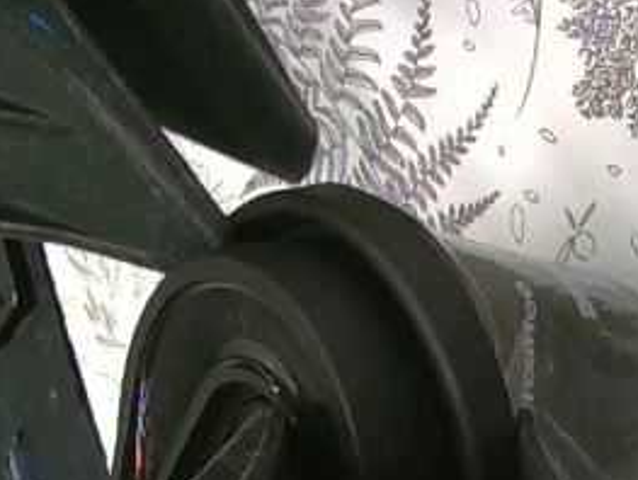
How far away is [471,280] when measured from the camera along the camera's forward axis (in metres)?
0.156

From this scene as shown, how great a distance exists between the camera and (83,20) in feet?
0.667

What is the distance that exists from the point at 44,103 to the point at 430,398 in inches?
3.16

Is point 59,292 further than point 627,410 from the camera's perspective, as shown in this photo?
Yes

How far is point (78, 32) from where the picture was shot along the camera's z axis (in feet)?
0.519

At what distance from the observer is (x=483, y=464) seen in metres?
0.127

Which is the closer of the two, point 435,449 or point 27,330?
point 435,449

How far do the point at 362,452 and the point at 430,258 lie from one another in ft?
0.102

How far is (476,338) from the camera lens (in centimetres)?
13.4

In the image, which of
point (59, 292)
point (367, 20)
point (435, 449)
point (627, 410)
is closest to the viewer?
point (435, 449)

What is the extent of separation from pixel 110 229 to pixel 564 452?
9.1 cm

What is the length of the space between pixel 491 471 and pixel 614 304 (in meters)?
0.084

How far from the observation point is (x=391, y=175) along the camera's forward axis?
27.9 centimetres

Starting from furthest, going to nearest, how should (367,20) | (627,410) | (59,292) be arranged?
(59,292), (367,20), (627,410)

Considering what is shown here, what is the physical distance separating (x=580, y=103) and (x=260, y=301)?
0.396 feet

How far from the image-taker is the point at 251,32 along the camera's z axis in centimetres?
19.3

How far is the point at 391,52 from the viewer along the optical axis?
0.281 meters

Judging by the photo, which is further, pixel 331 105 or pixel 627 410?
pixel 331 105

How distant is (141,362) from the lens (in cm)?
17.5

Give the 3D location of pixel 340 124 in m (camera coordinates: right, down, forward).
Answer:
(0.007, -0.035, 0.296)

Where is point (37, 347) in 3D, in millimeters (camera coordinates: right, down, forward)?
(-127, 50, 446)

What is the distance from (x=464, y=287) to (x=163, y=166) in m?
0.057

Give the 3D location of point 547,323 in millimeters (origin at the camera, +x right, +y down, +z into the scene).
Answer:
(40, 15, 163)
